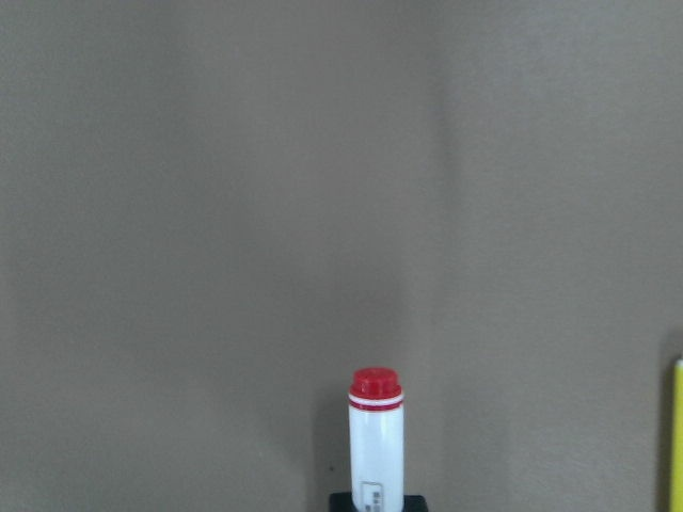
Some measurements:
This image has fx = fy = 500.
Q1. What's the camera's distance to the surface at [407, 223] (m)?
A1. 0.167 meters

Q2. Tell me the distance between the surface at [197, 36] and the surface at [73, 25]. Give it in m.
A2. 0.046 meters

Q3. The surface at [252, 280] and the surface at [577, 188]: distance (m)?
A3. 0.115 meters

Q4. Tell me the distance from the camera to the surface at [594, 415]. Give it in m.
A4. 0.173 meters

